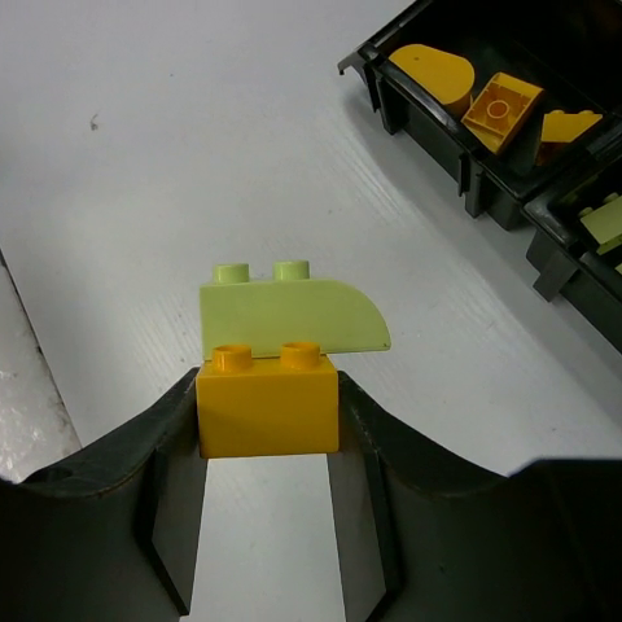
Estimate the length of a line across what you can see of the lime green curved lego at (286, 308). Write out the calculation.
Physical size ~ 4.3 cm
Opposite edges: (202, 314), (374, 303)
Size in the image = sqrt((374 - 202)**2 + (314 - 303)**2) = 172 px
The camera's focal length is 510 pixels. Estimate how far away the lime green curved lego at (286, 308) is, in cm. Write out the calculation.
Distance = focal length * physical size / size in the image = 510 * 4.3 / 172 = 12.8 cm
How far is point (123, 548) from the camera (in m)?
0.063
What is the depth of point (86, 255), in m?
0.441
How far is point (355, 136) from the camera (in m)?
0.386
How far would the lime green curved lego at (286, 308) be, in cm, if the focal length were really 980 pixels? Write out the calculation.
Distance = focal length * physical size / size in the image = 980 * 4.3 / 172 = 24.5 cm
